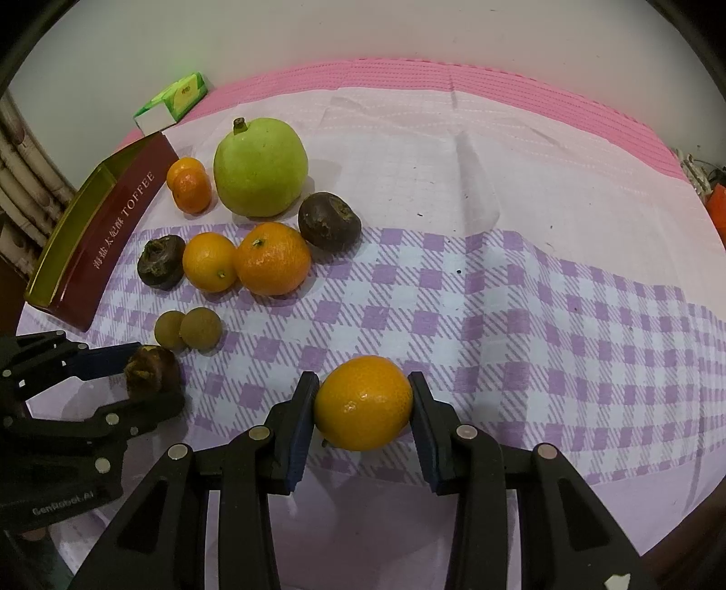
| 3D dist the small orange kumquat at <363, 403> to the pink mat at <498, 86> | 42 cm |
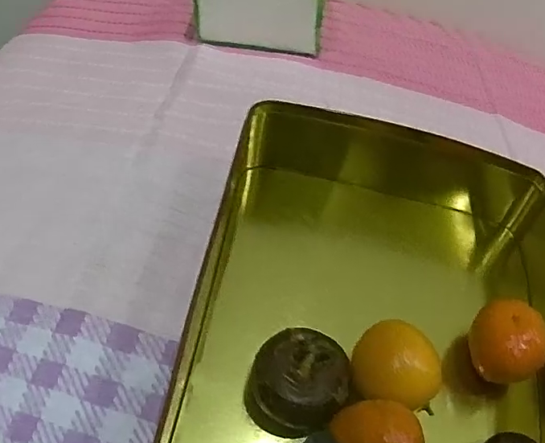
| 3D dist the point at <108, 11> to the gold tin at <377, 210> | 30 cm |
